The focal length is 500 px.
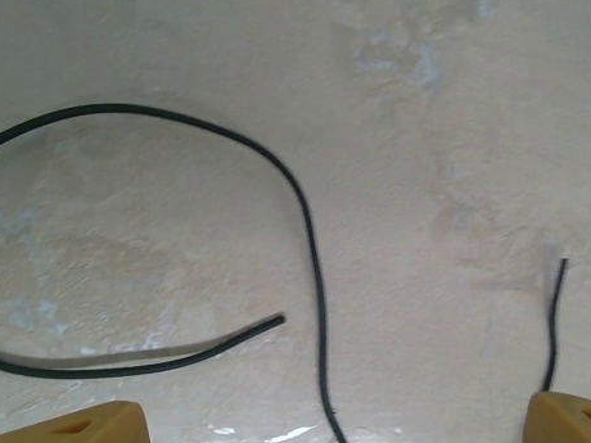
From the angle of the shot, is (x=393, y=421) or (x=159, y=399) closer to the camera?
(x=159, y=399)

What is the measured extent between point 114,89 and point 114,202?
41 mm

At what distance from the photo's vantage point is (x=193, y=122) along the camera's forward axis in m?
0.193

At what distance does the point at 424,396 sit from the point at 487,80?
148mm

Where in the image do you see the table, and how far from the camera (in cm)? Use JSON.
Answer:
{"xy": [500, 86], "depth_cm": 23.0}

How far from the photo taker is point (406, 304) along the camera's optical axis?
0.217m

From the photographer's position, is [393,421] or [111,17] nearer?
[111,17]

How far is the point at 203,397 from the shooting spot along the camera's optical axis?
195 millimetres

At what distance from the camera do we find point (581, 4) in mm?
243

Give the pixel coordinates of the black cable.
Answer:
[312,244]

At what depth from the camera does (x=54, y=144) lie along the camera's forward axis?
0.182m

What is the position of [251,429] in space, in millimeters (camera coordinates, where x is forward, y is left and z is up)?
(200, 18, -84)

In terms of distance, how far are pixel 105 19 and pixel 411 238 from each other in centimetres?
14.7

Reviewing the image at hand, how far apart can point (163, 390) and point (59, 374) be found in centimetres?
3.7

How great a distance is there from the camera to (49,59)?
18.2 cm

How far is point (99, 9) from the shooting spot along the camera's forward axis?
18.6cm

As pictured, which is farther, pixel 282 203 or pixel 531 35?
pixel 531 35

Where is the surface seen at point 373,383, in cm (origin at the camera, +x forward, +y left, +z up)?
(21.3, -3.4, -7.0)

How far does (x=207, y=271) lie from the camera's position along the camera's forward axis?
196 millimetres
